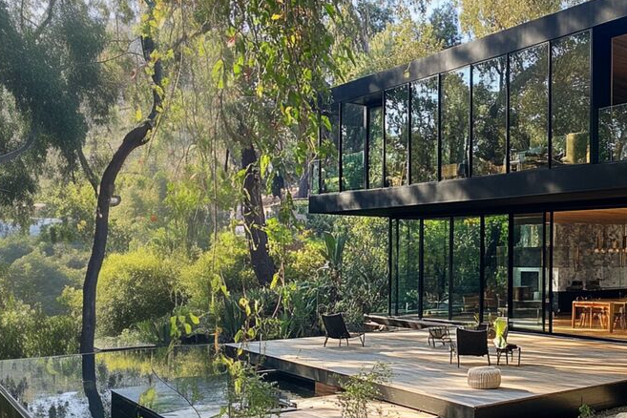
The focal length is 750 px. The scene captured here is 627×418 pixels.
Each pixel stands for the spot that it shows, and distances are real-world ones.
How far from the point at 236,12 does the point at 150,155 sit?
2.44ft

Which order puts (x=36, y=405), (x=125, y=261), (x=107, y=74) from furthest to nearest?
(x=125, y=261)
(x=107, y=74)
(x=36, y=405)

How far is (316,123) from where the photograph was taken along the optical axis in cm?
338

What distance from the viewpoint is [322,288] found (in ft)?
63.8

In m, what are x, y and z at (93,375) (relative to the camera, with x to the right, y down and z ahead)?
(-3.37, 2.55, 11.94)

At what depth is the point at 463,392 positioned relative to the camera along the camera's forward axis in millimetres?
9130

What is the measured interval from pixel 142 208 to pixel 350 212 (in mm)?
12451

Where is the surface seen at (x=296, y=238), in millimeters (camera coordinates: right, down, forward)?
(-76, 132, 3462)

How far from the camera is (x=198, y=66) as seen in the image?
3.31 m

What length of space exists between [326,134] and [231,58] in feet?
49.5

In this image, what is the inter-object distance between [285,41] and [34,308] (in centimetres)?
1862

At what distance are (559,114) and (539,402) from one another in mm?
5230

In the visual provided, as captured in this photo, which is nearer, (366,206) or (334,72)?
(334,72)

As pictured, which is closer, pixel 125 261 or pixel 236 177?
pixel 236 177

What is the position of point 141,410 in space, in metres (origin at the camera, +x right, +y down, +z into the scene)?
(-2.02, 2.38, 9.17)

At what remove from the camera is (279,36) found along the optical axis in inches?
133

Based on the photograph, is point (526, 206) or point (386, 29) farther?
point (386, 29)

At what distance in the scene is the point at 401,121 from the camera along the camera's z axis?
16.0 meters

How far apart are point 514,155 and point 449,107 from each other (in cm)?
228

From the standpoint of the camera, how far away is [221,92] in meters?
3.18

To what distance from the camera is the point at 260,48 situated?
3.32m

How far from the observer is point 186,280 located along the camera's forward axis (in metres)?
18.1

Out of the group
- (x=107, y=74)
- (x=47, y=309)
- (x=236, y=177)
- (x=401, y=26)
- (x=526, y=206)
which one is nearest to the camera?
(x=236, y=177)
